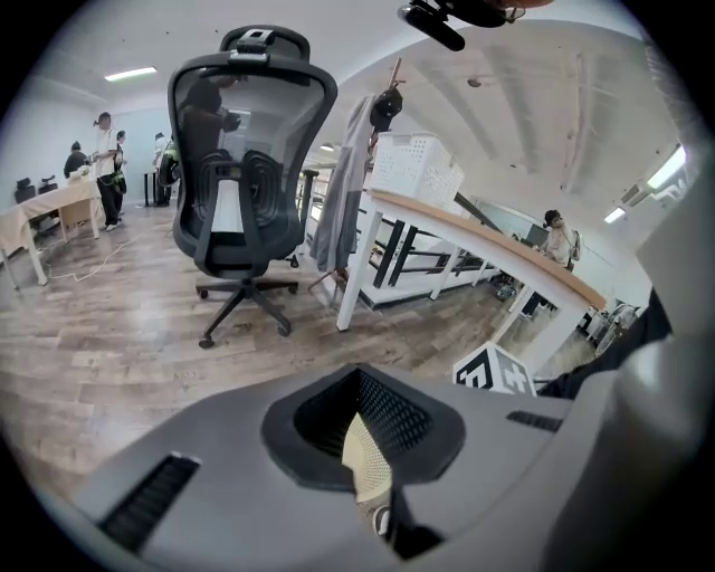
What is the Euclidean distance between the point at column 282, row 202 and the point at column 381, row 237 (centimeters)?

93.4

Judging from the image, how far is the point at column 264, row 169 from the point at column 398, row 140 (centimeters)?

45.3

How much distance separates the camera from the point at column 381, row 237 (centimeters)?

135.2

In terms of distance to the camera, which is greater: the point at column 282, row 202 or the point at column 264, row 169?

point at column 282, row 202

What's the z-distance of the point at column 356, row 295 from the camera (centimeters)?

88.1

